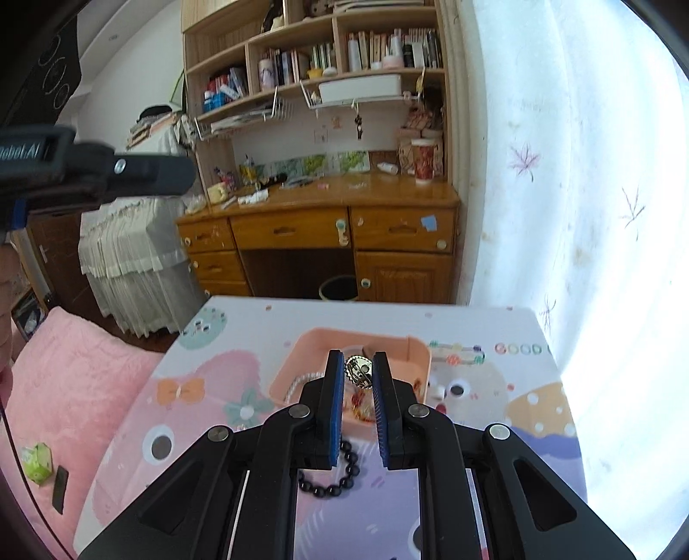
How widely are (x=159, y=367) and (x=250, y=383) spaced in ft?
0.70

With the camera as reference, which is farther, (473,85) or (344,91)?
(344,91)

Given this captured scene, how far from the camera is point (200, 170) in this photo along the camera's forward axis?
107.9 centimetres

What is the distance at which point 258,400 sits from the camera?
32.9 cm

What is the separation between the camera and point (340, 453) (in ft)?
0.86

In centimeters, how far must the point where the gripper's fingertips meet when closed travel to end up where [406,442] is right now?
6.1

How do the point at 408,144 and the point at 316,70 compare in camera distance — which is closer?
the point at 316,70

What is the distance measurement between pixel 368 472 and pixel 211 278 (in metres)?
1.20

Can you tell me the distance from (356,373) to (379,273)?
0.82 metres

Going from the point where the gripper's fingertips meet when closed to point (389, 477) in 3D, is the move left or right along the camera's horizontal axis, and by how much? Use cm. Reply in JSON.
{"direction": "right", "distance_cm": 3.5}

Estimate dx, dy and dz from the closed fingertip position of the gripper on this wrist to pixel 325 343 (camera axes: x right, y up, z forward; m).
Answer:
(-0.046, -0.032, 0.252)

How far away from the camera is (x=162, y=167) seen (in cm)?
8.5

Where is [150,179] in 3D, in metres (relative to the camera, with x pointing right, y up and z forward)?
(-0.092, 0.052, 0.083)

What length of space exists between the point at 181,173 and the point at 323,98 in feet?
3.30

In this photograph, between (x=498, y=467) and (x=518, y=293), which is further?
(x=518, y=293)

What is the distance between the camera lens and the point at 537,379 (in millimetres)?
298

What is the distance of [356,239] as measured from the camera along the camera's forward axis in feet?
2.88

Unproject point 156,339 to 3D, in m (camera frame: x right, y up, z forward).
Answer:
(-1.321, -0.285, 1.361)

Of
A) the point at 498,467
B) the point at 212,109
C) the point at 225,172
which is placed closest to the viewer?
the point at 498,467

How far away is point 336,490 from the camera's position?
21.7cm

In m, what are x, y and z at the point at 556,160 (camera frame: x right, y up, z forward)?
(0.325, 0.222, 0.294)

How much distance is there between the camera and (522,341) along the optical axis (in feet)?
1.18

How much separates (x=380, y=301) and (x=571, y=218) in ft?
2.59

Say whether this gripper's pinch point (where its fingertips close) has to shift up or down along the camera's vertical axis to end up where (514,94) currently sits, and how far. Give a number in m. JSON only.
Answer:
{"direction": "up", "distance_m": 0.364}

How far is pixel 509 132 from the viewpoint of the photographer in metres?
0.32

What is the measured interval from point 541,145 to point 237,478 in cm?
52.0

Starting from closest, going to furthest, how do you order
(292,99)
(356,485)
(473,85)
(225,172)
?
(356,485), (473,85), (292,99), (225,172)
